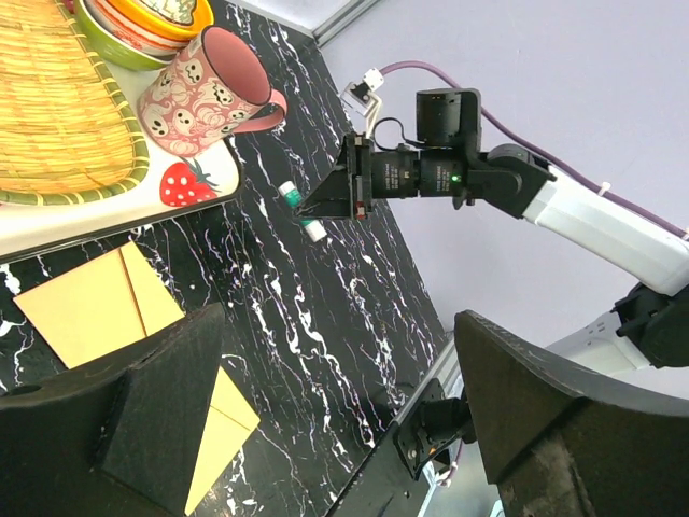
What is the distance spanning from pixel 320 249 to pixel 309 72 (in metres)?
0.39

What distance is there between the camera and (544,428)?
8.1 cm

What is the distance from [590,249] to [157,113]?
1.574 feet

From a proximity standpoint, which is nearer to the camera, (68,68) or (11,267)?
(11,267)

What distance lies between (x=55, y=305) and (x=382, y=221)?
23.92 inches

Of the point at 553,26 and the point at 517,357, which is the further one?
the point at 553,26

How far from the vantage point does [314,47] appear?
0.86 meters

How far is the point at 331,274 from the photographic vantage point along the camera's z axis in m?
0.63

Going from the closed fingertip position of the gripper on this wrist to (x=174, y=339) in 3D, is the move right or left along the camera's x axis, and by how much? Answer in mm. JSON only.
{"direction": "left", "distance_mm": 42}

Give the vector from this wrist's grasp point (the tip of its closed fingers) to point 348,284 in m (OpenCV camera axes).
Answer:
(0.005, 0.016, 0.509)

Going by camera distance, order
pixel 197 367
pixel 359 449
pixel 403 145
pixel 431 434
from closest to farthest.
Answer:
pixel 197 367
pixel 403 145
pixel 359 449
pixel 431 434

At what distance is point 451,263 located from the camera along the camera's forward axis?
92.2cm

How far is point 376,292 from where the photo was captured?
72.2 cm

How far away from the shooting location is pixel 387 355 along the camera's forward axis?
677mm

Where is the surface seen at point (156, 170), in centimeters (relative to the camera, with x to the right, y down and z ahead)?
(-19.8, -9.6, 43.6)

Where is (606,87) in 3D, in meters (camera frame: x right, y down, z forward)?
(0.452, -0.303, 0.719)

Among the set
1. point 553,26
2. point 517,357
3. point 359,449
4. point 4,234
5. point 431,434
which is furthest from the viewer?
point 553,26

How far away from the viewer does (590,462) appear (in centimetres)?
6.6

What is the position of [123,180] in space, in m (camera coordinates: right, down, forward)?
(-0.195, -0.072, 0.365)

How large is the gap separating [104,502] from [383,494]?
0.55 metres

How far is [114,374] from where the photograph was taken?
0.08 metres

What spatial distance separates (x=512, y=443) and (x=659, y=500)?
0.138 ft

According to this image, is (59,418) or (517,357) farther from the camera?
(517,357)

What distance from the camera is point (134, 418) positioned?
3.40 inches

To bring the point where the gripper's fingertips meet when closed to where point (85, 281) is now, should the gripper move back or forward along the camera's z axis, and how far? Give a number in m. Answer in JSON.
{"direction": "forward", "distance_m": 0.194}

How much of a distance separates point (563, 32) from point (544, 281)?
0.46 meters

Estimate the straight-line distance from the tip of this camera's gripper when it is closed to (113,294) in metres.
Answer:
0.29
